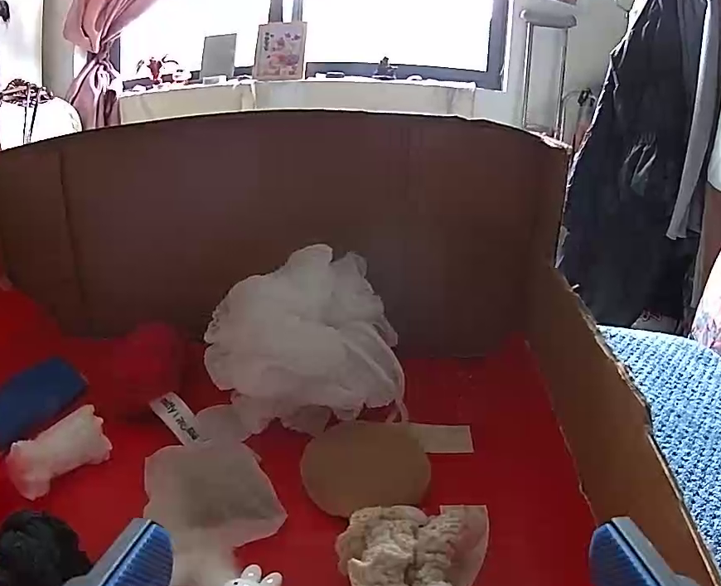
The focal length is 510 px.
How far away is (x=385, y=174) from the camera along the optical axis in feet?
0.85

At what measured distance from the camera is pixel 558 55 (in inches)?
60.09

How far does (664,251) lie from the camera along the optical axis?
931 millimetres

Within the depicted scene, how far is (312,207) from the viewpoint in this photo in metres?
0.27

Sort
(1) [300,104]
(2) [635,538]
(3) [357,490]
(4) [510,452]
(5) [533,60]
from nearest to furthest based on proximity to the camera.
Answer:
(2) [635,538], (3) [357,490], (4) [510,452], (5) [533,60], (1) [300,104]

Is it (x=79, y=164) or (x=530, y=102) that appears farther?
(x=530, y=102)

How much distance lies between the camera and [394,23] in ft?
5.61

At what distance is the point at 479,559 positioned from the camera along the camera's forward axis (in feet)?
0.54

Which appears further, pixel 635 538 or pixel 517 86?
pixel 517 86

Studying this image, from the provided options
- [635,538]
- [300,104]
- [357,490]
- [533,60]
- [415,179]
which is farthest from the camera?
[300,104]

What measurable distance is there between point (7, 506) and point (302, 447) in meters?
0.14

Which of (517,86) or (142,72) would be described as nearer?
(517,86)

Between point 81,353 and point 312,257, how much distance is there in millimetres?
175

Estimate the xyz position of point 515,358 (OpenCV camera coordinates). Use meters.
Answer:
(0.085, 0.035, 0.270)

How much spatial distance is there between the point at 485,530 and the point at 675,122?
1.00m

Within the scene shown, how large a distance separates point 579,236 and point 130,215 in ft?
3.23

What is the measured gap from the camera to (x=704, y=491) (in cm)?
19.4

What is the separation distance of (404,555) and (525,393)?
0.13m

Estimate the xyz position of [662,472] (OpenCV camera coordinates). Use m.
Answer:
(0.079, 0.044, 0.110)

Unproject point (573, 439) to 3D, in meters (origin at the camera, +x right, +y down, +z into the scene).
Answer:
(0.084, 0.056, 0.181)

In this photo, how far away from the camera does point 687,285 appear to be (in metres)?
0.99

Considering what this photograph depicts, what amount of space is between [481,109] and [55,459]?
176.1 centimetres

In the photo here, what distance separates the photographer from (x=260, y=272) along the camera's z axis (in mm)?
283
